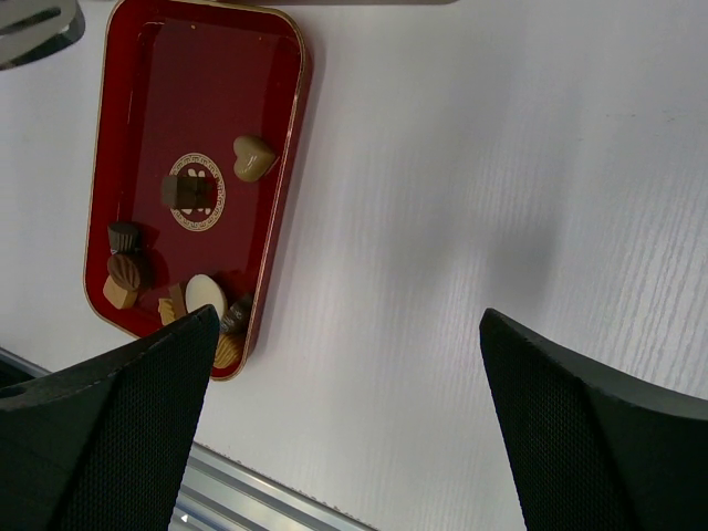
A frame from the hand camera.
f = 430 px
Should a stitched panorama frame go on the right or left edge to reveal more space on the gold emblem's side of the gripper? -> Left.
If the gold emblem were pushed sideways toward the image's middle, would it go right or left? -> Right.
